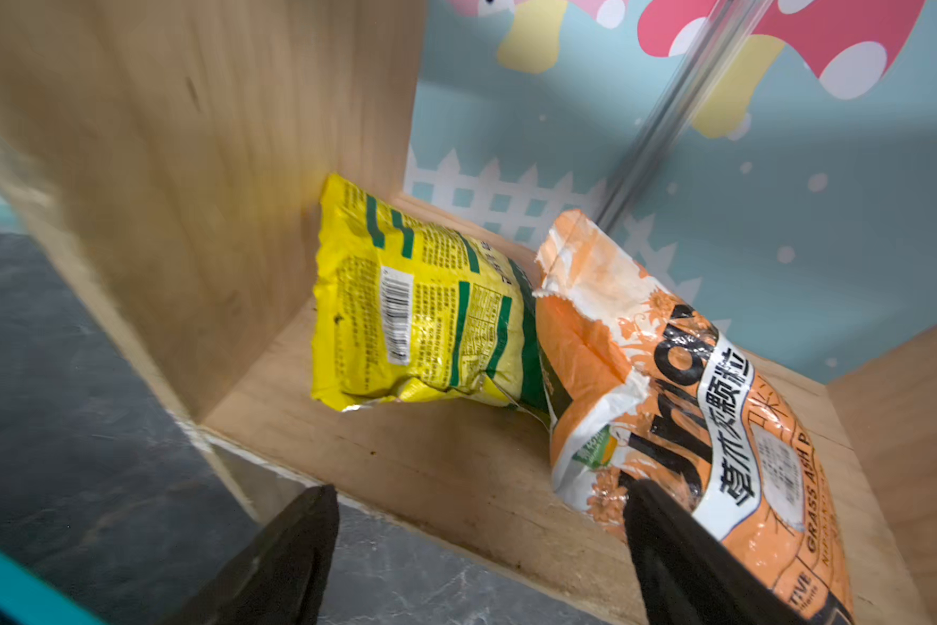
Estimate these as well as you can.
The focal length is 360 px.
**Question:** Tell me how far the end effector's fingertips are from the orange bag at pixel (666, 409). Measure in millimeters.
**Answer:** 88

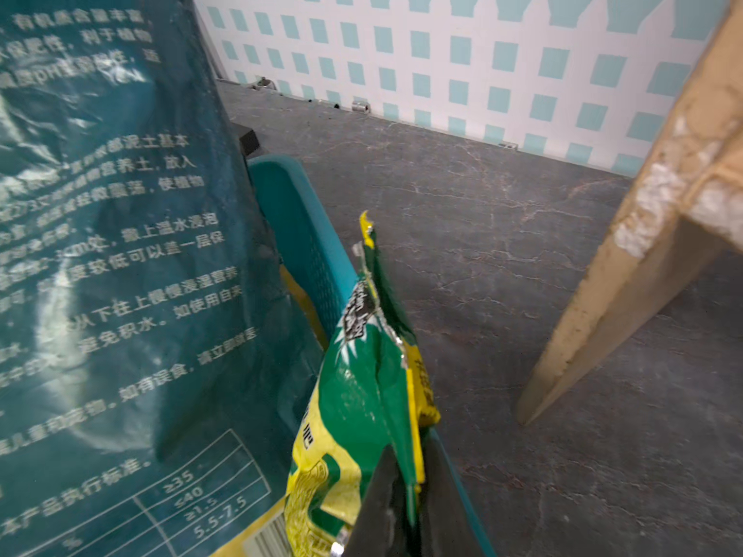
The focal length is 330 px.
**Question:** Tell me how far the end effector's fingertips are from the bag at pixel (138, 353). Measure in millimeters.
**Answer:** 107

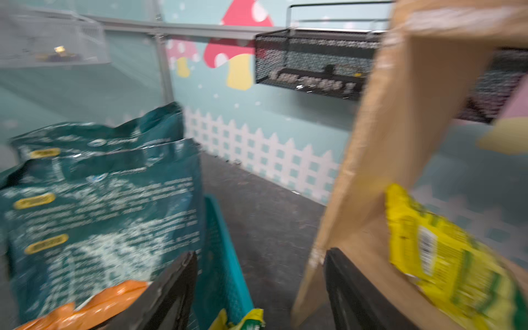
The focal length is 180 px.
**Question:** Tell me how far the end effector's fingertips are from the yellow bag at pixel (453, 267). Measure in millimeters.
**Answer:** 177

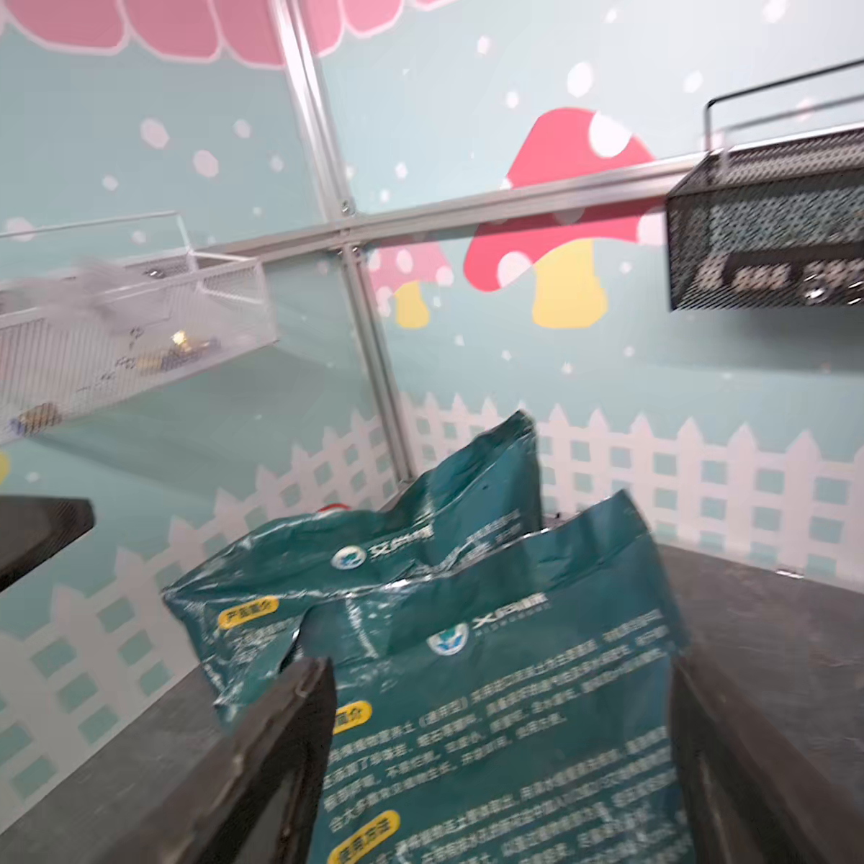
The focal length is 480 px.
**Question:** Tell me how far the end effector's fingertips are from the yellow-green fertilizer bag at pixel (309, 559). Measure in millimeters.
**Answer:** 224

